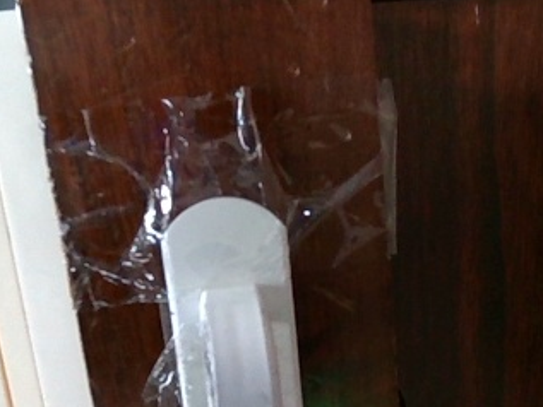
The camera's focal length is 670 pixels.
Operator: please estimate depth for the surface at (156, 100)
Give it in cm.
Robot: 16.0 centimeters
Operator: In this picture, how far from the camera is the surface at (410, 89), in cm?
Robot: 26.6 centimeters
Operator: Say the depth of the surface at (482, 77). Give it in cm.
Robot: 26.9 centimeters
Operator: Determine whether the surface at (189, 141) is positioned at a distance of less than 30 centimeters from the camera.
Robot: yes
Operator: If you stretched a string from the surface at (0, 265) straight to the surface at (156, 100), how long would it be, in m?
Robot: 0.138 meters
